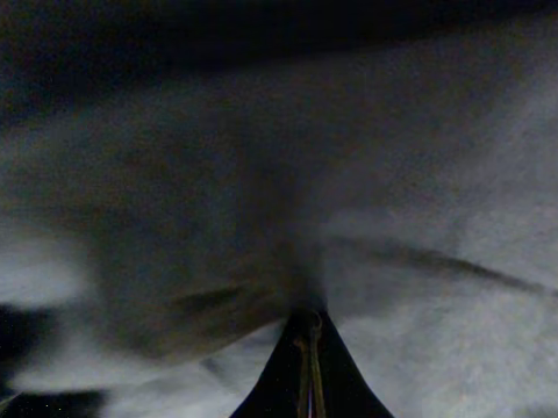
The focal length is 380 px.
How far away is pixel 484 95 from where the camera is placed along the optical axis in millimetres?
76

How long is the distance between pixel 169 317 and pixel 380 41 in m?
0.089

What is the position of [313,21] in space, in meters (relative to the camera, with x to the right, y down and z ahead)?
(0.007, -0.036, 0.071)

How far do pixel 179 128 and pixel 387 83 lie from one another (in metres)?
0.046

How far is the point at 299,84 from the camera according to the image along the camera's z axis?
0.078 meters

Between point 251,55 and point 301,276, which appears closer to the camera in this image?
point 251,55

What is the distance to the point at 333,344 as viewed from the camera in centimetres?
7.5

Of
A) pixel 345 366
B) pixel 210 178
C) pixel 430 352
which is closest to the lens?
pixel 345 366

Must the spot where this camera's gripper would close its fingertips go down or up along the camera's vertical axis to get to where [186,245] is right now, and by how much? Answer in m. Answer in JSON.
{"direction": "up", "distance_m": 0.025}

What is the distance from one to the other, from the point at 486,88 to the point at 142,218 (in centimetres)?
8.4

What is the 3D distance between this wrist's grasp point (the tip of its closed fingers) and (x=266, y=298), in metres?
0.018

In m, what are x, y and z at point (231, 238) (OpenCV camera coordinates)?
(-0.012, 0.008, 0.098)

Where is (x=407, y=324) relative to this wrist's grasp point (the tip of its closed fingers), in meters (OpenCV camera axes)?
(0.032, 0.000, 0.016)

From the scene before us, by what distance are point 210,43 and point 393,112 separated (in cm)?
4.0

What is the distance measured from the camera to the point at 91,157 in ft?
0.291

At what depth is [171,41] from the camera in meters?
0.075

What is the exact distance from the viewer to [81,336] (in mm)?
110

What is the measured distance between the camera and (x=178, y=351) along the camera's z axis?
0.114 meters

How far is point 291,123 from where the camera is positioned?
0.271 ft

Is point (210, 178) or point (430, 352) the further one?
point (430, 352)

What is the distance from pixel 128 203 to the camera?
0.311 feet

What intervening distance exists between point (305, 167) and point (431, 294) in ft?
0.176

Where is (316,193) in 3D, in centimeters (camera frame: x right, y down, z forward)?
(0.9, -0.4, 9.1)

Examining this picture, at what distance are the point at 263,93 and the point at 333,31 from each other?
0.061 feet

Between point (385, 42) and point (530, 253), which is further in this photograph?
point (530, 253)

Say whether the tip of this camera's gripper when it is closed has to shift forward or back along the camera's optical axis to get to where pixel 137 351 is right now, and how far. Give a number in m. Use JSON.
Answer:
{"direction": "forward", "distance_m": 0.018}

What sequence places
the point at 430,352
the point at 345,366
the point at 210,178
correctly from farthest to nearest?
the point at 430,352 → the point at 210,178 → the point at 345,366
